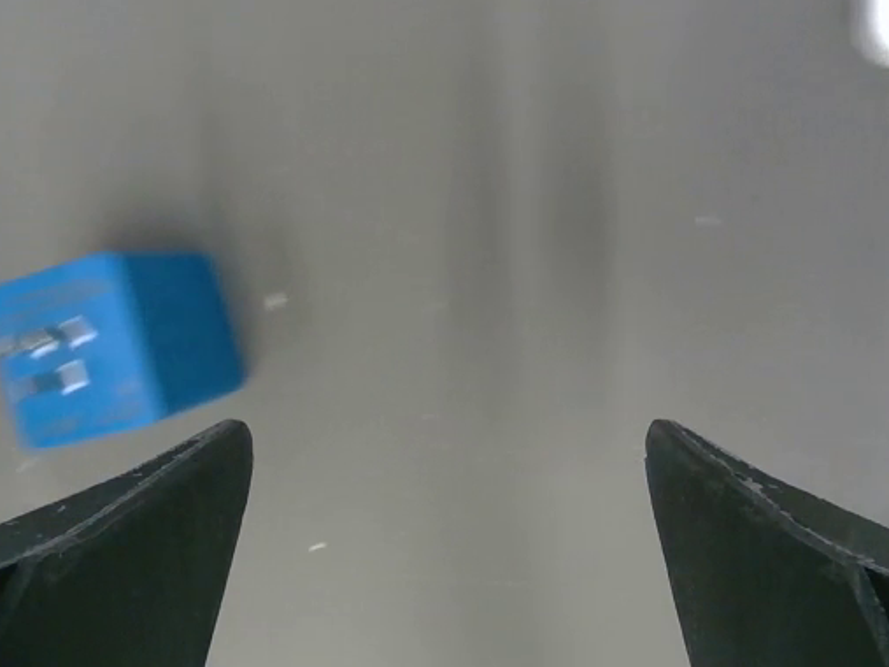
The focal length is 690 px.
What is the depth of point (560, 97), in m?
0.243
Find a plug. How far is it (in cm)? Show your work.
Pixel: (106, 348)
Edge pixels: (84, 256), (139, 426)
Size in pixels = sqrt((139 - 84)^2 + (426 - 256)^2) = 179 px
Real size ≈ 6.0 cm
Distance from the camera = focal length * real size / size in pixels = 690 * 6.0 / 179 = 23.1 cm
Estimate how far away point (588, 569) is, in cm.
27.3
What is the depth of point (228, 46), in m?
0.264
